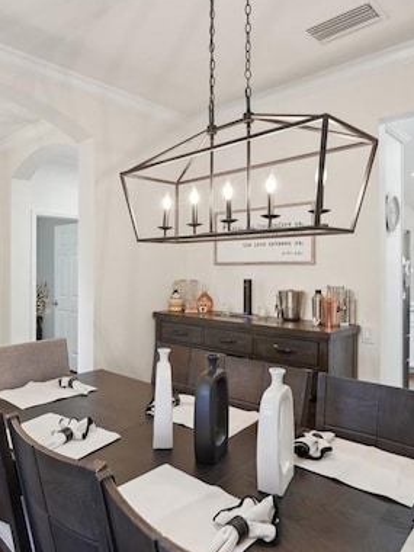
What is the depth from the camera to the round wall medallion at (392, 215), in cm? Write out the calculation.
Edge pixels: (390, 193), (390, 232)
Physical size across the line of sight ≈ 31.6 cm
Apparent size = 232 − 193 = 39 px
Focal length ≈ 420 px
Depth = focal length × physical size ÷ apparent size = 420 × 31.6 ÷ 39 = 340.3 cm
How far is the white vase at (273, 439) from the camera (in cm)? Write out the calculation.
Edge pixels: (276, 367), (275, 495)
Physical size across the line of sight ≈ 36.6 cm
Apparent size = √((276 − 275)² + (495 − 367)²) = 128 px
Depth = focal length × physical size ÷ apparent size = 420 × 36.6 ÷ 128 = 120.1 cm
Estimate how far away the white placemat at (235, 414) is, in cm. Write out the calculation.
Edge pixels: (174, 407), (250, 426)
Physical size across the line of sight ≈ 34.3 cm
Apparent size = √((250 − 174)² + (426 − 407)²) = 78 px
Depth = focal length × physical size ÷ apparent size = 420 × 34.3 ÷ 78 = 184.7 cm
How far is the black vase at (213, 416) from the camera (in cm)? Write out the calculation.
Edge pixels: (211, 353), (210, 466)
Physical size across the line of sight ≈ 37.1 cm
Apparent size = √((211 − 210)² + (466 − 353)²) = 113 px
Depth = focal length × physical size ÷ apparent size = 420 × 37.1 ÷ 113 = 137.9 cm
